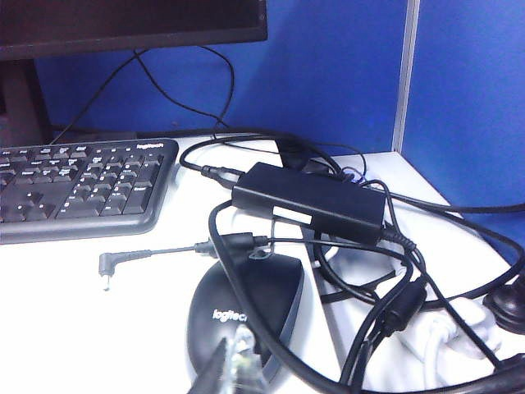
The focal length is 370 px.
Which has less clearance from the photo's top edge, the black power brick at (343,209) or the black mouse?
the black power brick

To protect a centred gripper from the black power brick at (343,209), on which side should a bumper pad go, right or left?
right

